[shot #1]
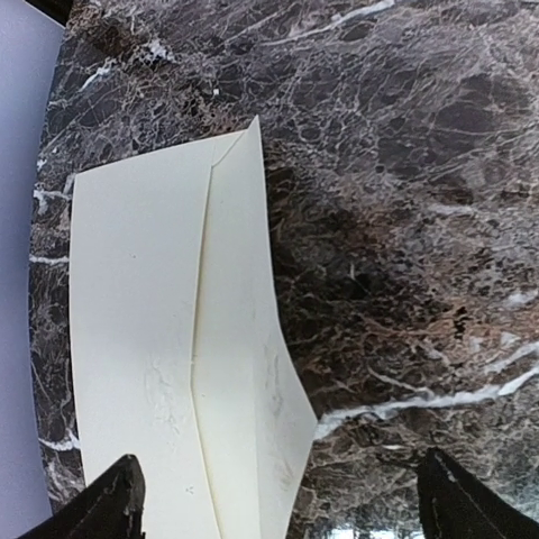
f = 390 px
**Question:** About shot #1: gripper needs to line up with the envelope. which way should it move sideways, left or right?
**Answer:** Left

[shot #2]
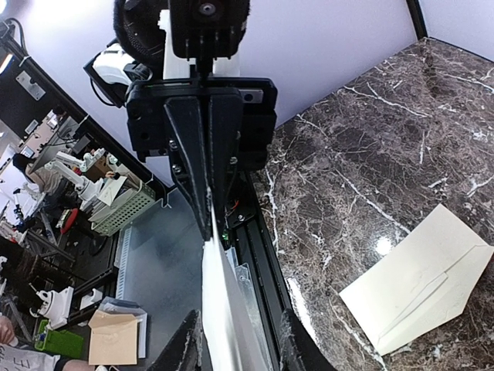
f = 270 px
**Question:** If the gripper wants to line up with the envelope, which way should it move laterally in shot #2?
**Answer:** Right

